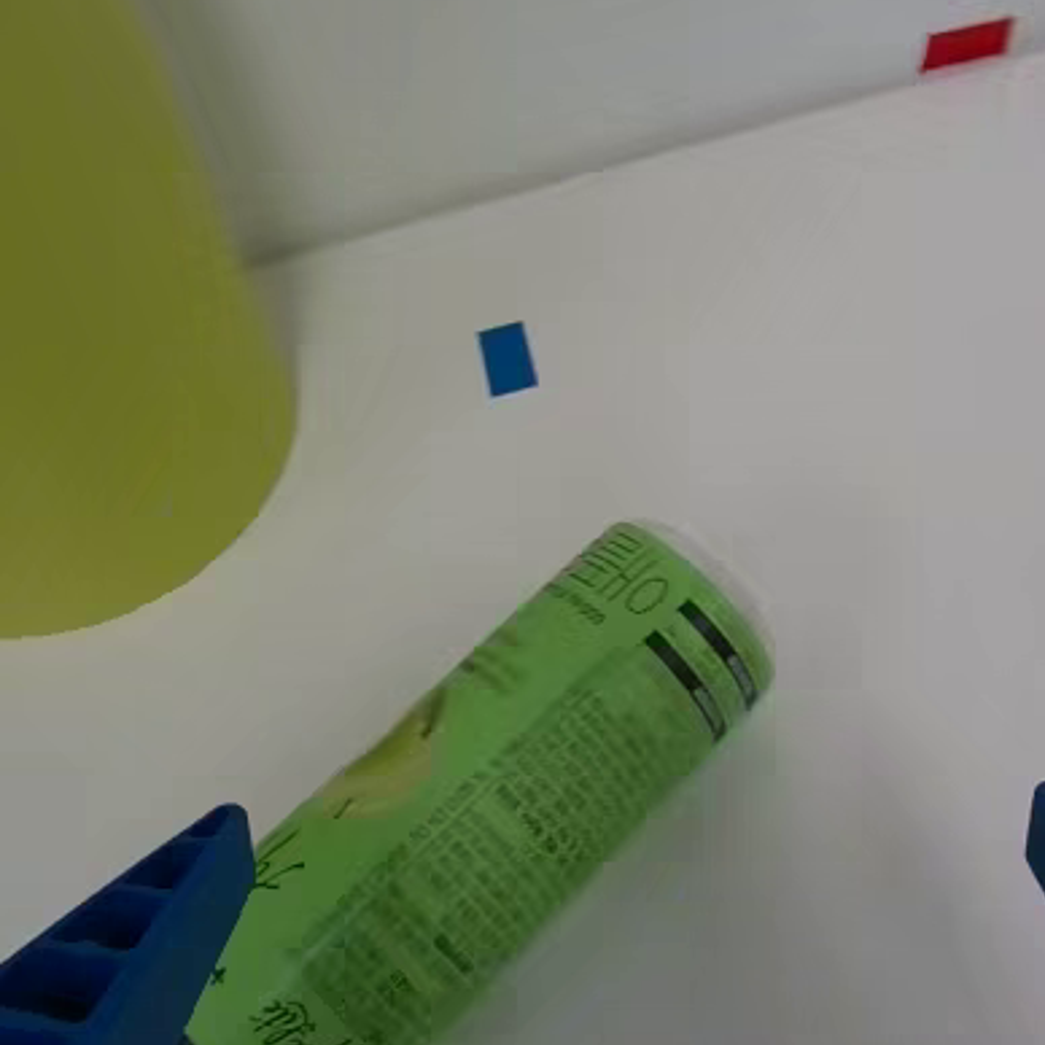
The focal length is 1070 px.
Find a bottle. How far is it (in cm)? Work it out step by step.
Pixel: (499, 828)
Endpoints: (294, 814), (475, 995)
Size in the image = √((475 − 294)² + (995 − 814)²) = 256 px
Real size ≈ 6.0 cm
Depth = focal length × real size ÷ size in the image = 1070 × 6.0 ÷ 256 = 25.1 cm
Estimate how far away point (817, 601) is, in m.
0.335
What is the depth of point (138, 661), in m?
0.352
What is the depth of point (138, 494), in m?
0.334
